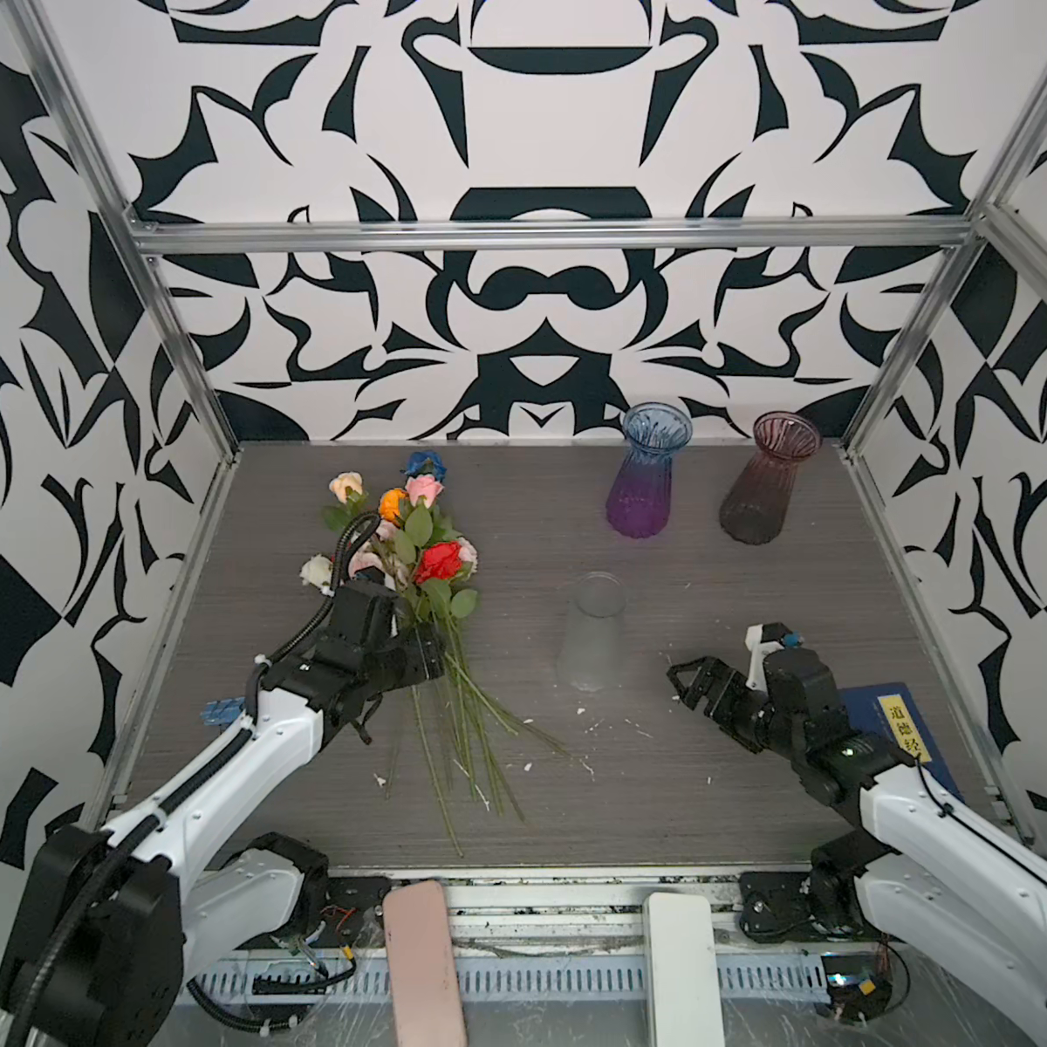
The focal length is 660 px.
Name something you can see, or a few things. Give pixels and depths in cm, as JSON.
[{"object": "clear glass vase", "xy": [590, 659], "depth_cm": 95.4}, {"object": "blue rose stem", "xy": [420, 462], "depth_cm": 110.8}, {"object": "pink rose stem", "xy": [421, 489], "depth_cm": 104.1}, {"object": "white pad on rail", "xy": [680, 935], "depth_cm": 69.1}, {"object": "blue purple glass vase", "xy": [640, 486], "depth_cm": 110.5}, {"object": "pink pad on rail", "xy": [425, 988], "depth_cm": 68.3}]
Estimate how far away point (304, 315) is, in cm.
107.9
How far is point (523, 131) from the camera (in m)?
0.873
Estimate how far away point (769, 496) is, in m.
1.032
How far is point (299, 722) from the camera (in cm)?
55.9
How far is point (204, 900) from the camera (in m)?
0.524
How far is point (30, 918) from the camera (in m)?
0.412
